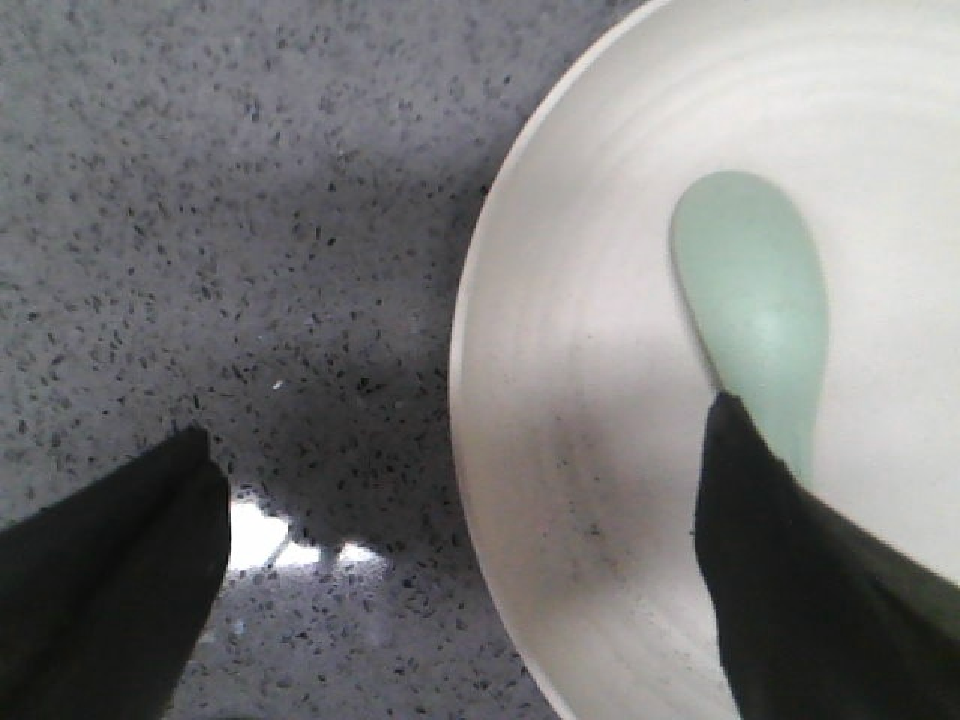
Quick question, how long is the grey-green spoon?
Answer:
7.3 centimetres
